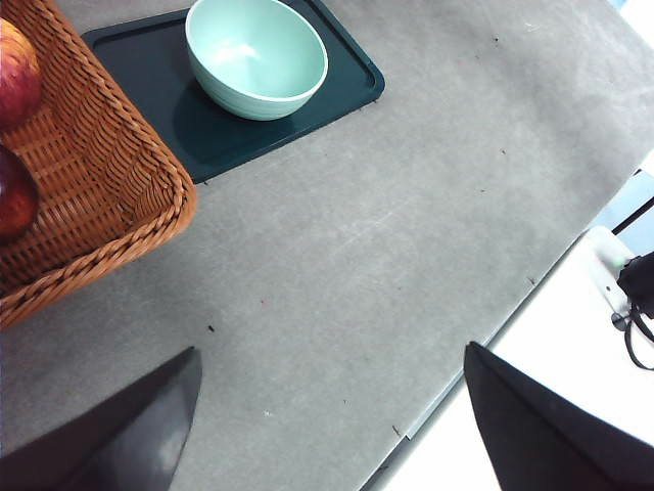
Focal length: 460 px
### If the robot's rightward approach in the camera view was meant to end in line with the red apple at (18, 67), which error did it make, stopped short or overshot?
Overshot

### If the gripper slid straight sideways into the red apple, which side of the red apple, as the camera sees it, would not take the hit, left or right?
Left

